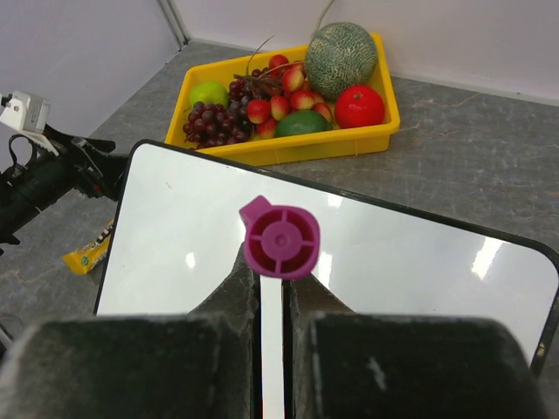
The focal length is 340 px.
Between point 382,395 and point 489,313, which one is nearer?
point 382,395

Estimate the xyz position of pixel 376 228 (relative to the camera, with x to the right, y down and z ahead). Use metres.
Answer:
(0.076, 0.014, 0.263)

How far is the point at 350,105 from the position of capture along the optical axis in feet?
1.674

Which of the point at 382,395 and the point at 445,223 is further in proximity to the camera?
the point at 445,223

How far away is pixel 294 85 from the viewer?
537 millimetres

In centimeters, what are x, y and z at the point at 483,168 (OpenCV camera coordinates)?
(28.8, -5.7, 47.4)

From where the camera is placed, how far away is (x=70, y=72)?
73.0 cm

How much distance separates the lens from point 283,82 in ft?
1.803

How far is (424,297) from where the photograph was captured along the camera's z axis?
245 mm

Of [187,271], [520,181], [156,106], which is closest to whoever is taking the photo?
[187,271]

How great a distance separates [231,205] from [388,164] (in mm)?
294

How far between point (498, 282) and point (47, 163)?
49.6 cm

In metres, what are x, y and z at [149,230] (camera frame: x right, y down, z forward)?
(-0.140, 0.023, 0.372)

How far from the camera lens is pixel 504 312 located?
0.738 feet

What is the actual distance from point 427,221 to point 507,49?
0.441 meters

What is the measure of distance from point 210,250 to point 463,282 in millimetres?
214

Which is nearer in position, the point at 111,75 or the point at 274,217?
the point at 274,217

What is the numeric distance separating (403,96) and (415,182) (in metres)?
0.186

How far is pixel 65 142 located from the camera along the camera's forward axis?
430mm

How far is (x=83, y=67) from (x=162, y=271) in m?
0.627

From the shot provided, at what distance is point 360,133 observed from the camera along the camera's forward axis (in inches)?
18.90

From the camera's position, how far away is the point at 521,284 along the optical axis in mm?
222

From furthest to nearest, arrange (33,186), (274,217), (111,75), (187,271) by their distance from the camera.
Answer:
1. (111,75)
2. (33,186)
3. (187,271)
4. (274,217)
